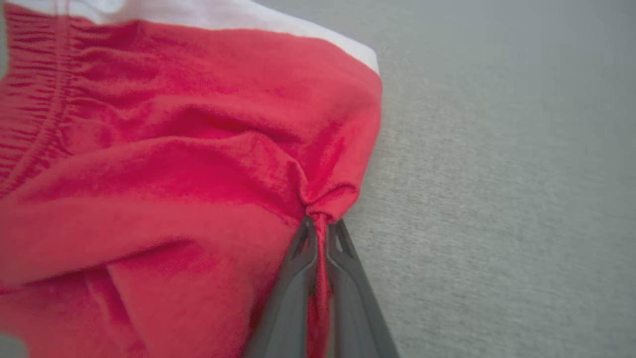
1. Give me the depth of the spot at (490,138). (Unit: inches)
5.1 inches.
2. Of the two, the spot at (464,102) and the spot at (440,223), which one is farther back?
The spot at (464,102).
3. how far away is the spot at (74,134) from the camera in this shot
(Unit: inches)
4.8 inches.
